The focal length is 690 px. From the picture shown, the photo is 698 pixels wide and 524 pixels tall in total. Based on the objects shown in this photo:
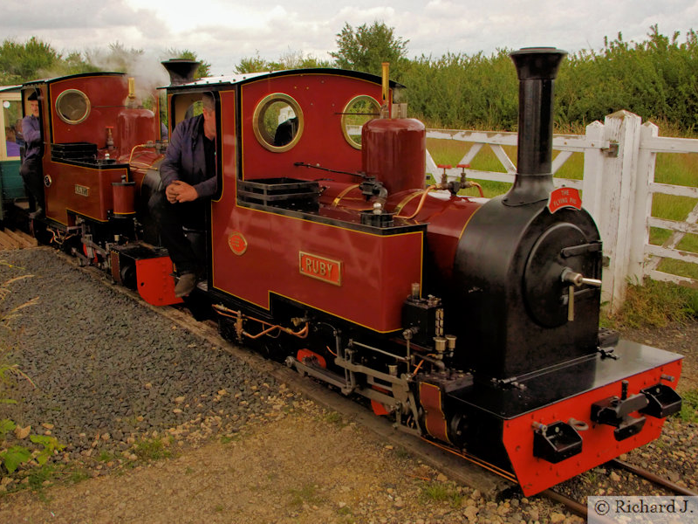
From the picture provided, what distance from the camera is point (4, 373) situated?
4.81 m

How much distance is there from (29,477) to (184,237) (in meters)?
2.63

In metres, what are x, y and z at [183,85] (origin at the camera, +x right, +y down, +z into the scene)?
(-1.33, -1.42, 5.57)

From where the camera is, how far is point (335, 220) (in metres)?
4.09

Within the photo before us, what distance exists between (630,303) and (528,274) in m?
3.28

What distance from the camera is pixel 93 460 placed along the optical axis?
13.3 ft

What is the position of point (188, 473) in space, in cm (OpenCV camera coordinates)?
(-91, 120, 391)

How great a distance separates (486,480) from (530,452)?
43 centimetres

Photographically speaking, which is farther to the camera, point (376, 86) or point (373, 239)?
point (376, 86)

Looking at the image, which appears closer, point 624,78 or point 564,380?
point 564,380

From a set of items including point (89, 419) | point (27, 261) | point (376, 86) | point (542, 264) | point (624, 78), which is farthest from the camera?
point (624, 78)

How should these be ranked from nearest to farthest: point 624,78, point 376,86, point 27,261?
point 376,86, point 27,261, point 624,78

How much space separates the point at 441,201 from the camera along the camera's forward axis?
164 inches

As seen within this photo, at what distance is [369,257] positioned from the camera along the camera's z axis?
12.7 feet

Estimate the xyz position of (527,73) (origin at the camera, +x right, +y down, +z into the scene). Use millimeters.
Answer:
(909, -958, 3515)

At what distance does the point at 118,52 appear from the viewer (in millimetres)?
13367

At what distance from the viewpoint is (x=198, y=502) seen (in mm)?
3631

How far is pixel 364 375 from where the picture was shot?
448 cm

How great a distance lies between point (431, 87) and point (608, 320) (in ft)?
47.0

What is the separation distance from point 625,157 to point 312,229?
339 cm

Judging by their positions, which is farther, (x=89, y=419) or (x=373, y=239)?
(x=89, y=419)

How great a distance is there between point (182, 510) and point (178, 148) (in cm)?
312

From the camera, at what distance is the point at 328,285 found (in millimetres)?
4259
